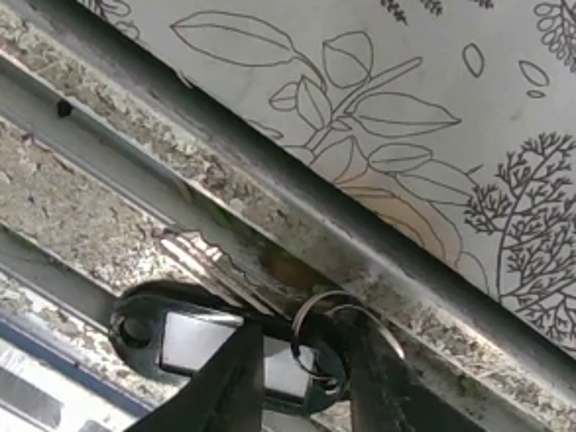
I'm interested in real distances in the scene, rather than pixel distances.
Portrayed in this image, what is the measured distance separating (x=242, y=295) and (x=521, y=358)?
57 mm

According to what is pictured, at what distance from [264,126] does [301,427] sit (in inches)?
2.67

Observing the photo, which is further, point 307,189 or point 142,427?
point 307,189

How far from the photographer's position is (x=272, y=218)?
5.61 inches

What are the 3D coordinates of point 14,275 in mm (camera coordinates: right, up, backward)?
(-54, -12, -154)

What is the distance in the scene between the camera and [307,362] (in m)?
0.153

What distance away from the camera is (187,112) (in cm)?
13.6

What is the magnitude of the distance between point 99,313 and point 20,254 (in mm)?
19

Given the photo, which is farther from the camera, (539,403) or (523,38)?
(539,403)

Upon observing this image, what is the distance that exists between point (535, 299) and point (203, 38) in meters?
0.078

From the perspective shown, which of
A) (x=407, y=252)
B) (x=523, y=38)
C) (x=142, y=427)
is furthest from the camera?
(x=407, y=252)

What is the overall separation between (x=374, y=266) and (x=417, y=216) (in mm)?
13

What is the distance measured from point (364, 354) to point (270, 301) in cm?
2.2

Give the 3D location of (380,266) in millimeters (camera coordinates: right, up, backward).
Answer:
(17, -9, -144)

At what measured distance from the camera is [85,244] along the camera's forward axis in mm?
149

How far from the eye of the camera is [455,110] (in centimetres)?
13.0

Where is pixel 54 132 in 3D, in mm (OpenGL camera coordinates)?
(-42, 15, -140)

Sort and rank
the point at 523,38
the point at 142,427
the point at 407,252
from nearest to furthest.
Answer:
the point at 142,427, the point at 523,38, the point at 407,252

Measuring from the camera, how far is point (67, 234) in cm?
14.8

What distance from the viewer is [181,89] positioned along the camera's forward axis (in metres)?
0.135

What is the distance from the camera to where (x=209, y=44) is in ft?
0.425

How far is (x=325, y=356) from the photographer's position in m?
0.150

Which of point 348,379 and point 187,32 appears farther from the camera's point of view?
point 348,379
